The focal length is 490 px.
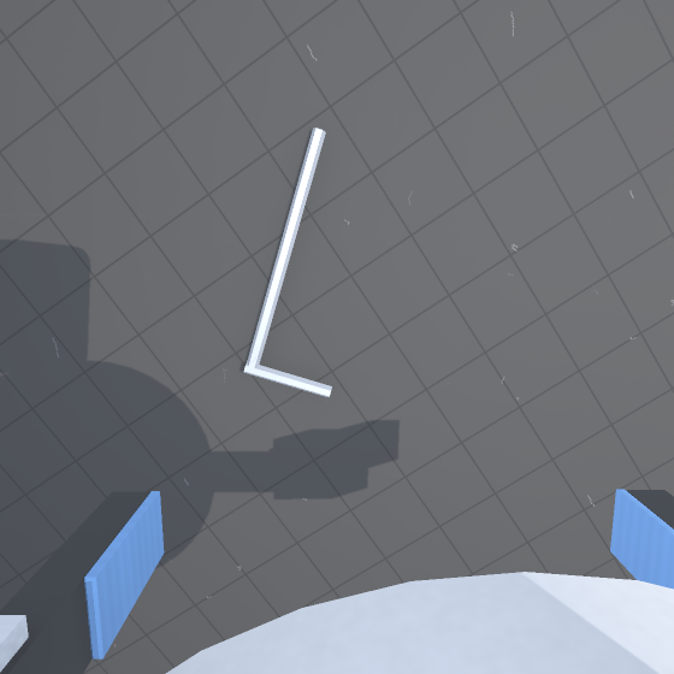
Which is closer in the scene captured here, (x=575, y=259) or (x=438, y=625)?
(x=438, y=625)

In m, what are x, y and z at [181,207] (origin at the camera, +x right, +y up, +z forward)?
(-0.050, 0.041, 0.157)

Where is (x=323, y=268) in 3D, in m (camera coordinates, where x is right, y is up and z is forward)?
(-0.005, 0.022, 0.161)

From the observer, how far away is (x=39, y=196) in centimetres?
15.6

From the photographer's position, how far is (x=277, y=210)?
15.7 centimetres

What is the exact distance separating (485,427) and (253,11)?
0.151 meters

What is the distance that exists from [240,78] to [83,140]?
0.172 feet

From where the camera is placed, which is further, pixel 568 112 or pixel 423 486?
pixel 423 486

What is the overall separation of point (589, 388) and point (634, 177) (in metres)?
0.069

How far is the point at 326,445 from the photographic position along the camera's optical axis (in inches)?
6.79

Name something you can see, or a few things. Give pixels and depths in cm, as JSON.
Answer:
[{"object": "hex key", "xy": [279, 275], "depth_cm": 15.7}]

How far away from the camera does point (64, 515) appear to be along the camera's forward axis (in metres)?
0.178

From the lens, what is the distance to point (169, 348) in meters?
0.166

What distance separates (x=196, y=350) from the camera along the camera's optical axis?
0.544 ft

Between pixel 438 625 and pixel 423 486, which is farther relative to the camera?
pixel 423 486

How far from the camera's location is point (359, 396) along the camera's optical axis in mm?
169

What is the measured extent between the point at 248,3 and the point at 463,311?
115 millimetres

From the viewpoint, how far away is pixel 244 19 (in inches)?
5.76
